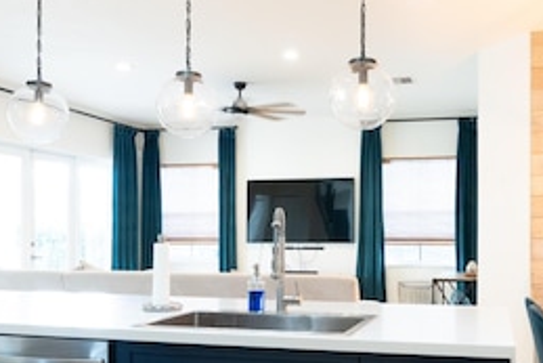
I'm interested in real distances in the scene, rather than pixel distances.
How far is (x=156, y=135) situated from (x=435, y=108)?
3.86 meters

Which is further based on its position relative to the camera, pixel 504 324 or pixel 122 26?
pixel 122 26

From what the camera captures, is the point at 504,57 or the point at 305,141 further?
the point at 305,141

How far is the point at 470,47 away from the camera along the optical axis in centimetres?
489

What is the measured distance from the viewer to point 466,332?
1.94m

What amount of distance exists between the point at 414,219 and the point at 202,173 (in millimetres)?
2955

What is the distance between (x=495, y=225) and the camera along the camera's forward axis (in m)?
4.45

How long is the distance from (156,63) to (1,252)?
2692 mm

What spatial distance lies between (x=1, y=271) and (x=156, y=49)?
2.12 m

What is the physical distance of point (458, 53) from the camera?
16.6 ft

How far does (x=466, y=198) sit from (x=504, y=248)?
287 centimetres

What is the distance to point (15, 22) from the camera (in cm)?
484

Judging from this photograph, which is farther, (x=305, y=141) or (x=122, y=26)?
(x=305, y=141)

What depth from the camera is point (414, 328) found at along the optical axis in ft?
6.71

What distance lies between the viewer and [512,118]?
4487 mm

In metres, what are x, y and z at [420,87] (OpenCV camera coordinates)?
(1.52, -0.93, 6.21)

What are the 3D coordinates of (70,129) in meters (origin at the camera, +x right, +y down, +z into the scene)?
(-2.32, -0.59, 7.72)

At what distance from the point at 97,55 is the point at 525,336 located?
418 centimetres

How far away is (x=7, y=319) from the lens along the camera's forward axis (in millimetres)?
2369

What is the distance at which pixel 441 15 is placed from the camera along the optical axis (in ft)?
14.0

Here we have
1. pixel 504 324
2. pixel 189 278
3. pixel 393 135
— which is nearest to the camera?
pixel 504 324

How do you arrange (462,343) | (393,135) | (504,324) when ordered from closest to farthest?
1. (462,343)
2. (504,324)
3. (393,135)

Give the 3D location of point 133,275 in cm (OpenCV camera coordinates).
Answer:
(-92, 66, 433)
